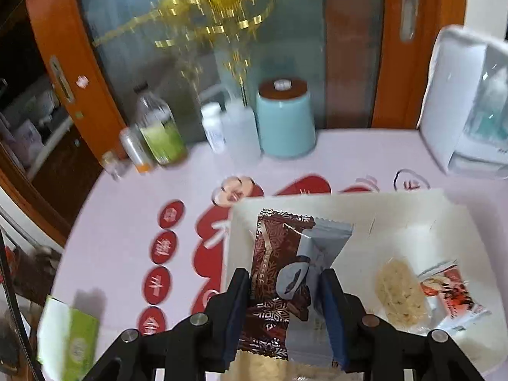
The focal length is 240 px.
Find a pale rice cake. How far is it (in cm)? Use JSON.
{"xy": [399, 297], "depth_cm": 23.0}
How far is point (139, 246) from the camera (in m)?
0.36
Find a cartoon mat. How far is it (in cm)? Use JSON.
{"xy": [191, 247], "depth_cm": 35.6}
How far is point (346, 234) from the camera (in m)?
0.12
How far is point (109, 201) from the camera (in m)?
0.44
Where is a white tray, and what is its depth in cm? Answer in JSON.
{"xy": [470, 227], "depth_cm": 23.9}
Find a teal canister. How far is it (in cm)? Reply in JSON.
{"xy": [286, 121], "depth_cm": 38.4}
